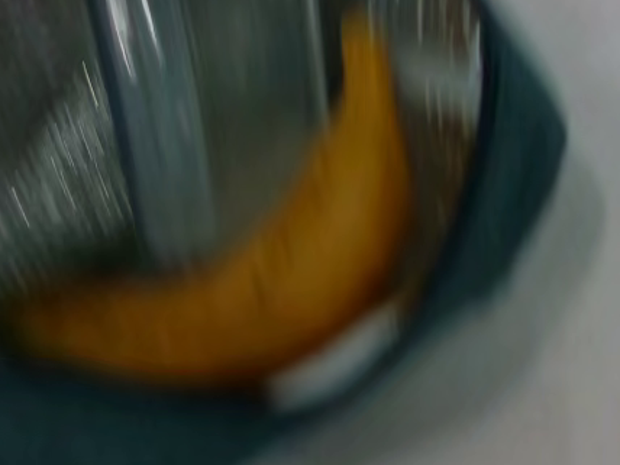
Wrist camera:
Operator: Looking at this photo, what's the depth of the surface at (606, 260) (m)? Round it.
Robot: 0.32 m.
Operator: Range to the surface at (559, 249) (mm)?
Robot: 325 mm.
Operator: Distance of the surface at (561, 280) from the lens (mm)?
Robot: 319 mm.
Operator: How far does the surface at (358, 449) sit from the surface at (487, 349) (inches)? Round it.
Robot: 2 in.
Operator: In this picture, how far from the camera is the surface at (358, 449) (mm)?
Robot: 306 mm.
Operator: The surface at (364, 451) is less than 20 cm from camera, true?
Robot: No.
